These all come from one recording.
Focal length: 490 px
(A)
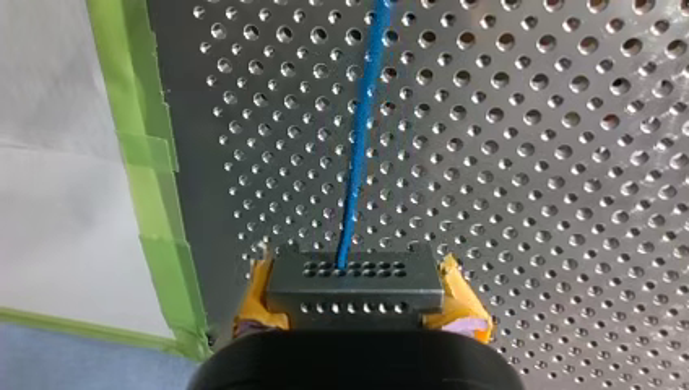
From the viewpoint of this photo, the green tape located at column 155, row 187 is 0.363 meters away.
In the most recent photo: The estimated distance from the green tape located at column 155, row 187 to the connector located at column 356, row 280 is 0.288 meters.
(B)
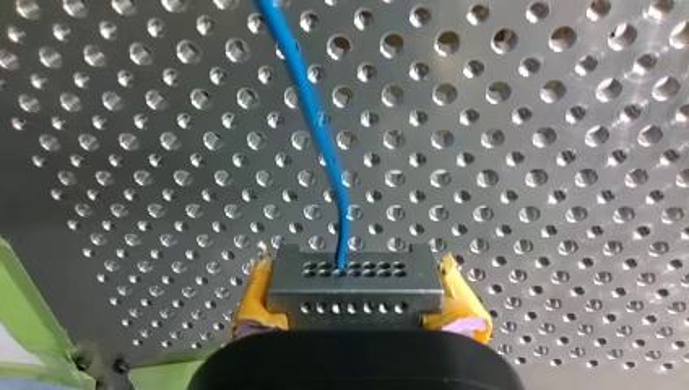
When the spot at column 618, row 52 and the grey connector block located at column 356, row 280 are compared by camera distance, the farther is the spot at column 618, row 52.
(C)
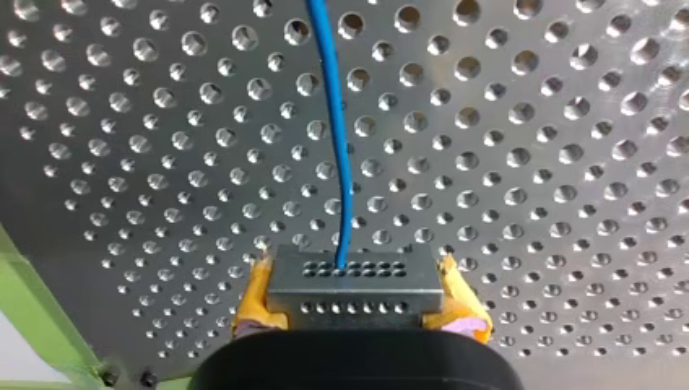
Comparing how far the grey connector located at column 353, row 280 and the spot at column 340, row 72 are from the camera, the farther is the spot at column 340, row 72.
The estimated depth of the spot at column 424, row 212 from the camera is 0.223 meters.
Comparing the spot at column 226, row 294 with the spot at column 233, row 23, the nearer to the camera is the spot at column 233, row 23.
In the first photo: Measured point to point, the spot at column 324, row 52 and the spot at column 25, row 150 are 0.260 meters apart.
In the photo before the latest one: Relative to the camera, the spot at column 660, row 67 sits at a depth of 0.177 meters.
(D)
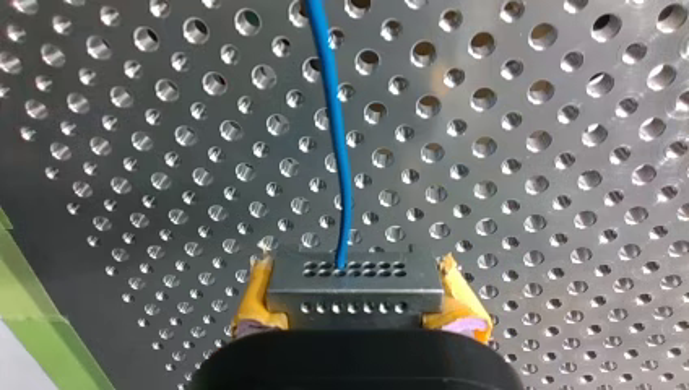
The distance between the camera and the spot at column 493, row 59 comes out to 0.173 meters.
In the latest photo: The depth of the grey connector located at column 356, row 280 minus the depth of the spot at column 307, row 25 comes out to -0.057 meters.
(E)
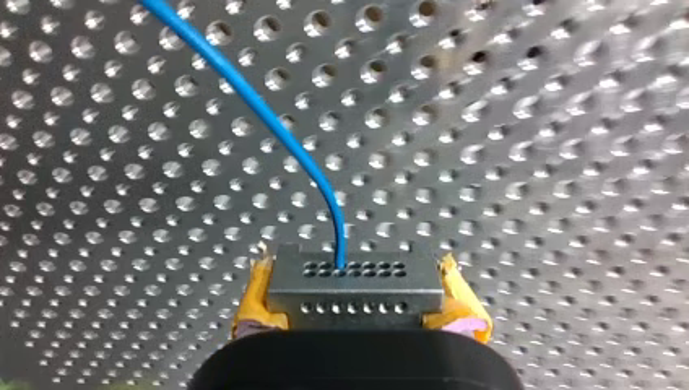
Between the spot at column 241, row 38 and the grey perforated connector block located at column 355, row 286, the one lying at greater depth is the spot at column 241, row 38.
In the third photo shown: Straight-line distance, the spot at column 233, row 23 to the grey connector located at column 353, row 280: 0.114 meters.
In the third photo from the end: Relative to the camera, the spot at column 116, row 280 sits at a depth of 0.274 meters.
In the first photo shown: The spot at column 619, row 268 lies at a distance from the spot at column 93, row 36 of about 0.362 meters.
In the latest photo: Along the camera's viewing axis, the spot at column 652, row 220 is 0.222 meters out.
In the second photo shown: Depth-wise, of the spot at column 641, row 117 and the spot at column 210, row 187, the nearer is the spot at column 641, row 117.
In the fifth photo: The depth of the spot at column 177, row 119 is 0.219 meters.
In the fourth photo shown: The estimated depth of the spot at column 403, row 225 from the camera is 0.220 meters.
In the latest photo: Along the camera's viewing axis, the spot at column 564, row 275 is 0.246 meters out.
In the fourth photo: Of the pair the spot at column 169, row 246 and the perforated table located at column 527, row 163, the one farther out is the spot at column 169, row 246.
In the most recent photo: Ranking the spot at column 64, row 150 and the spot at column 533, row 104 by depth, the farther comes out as the spot at column 64, row 150.
